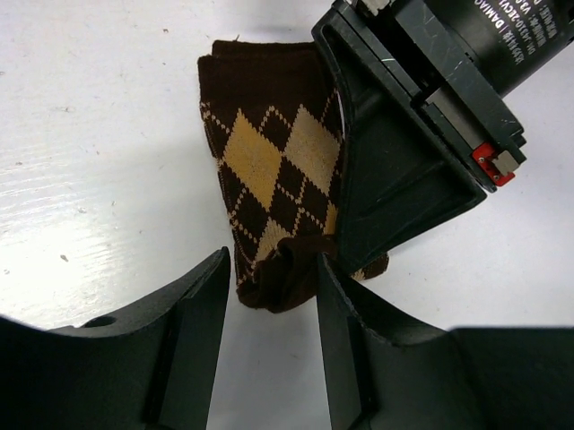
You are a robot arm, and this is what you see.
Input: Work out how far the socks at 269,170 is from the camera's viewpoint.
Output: approximately 20.4 centimeters
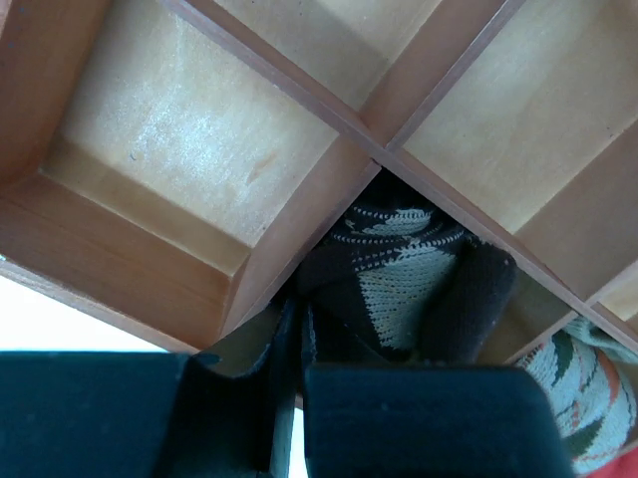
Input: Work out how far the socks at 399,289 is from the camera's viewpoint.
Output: approximately 10.0 centimeters
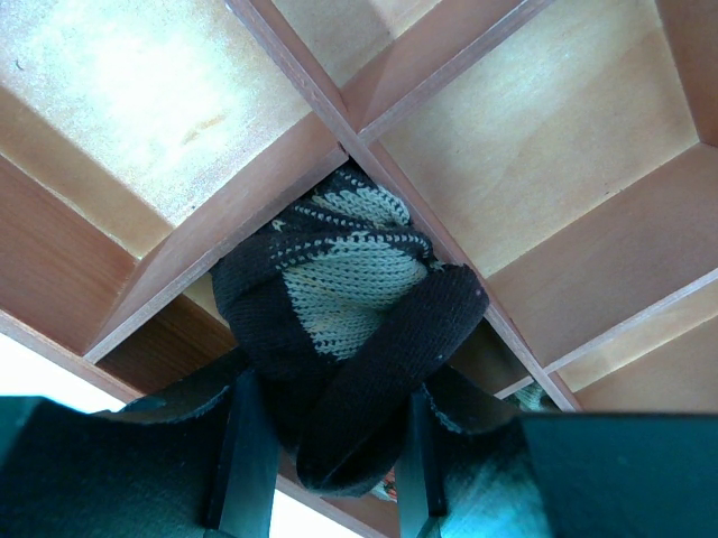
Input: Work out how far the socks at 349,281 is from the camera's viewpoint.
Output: approximately 9.2 centimeters
